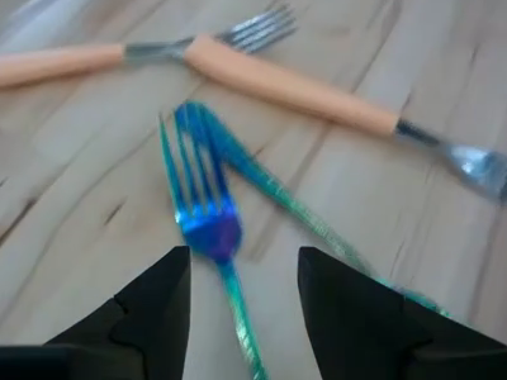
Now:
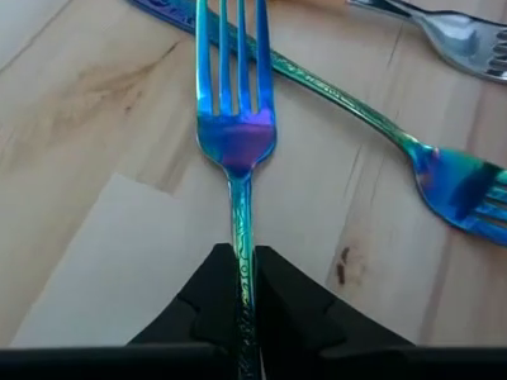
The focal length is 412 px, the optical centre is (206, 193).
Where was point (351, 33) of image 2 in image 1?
[397, 156]
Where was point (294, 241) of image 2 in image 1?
hidden
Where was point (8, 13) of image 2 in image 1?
[134, 112]
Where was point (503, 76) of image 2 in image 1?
out of view
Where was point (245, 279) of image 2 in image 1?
on the gripper
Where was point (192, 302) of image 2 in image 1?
on the gripper
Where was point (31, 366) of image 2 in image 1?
on the gripper
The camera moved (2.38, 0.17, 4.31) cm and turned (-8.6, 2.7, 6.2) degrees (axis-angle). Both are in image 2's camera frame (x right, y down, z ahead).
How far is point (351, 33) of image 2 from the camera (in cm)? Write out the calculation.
In image 1: (397, 156)
Lens distortion: small
Without the rotation = (397, 156) rotated by (8.6, -2.7, -6.2) degrees = (371, 74)
Shift in y = 74 - 33 = 41 px
Pixels from centre = 74 - 193 = -119 px
Depth = (focal length * move down - pixels from centre * move ahead) / shift = (412 * 0.17 - (-119) * 4.31) / 41 = (70.04 - (-512.89)) / 41 = 582.93 / 41 = 14.2 cm
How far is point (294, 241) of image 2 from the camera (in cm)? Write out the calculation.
In image 1: hidden, so can't triangulate
Depth ~ 11.4 cm
